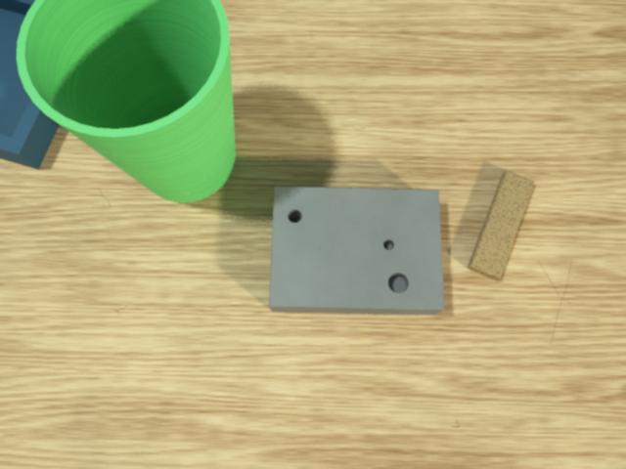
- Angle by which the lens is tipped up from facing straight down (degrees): 16 degrees
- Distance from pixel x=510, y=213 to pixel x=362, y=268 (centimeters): 8 cm
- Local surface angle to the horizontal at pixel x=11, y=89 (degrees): 0 degrees
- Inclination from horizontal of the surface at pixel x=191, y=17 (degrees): 83 degrees
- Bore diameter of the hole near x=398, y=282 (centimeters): 1 cm
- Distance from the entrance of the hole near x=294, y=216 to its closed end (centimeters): 1 cm
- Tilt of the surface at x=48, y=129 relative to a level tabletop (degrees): 90 degrees
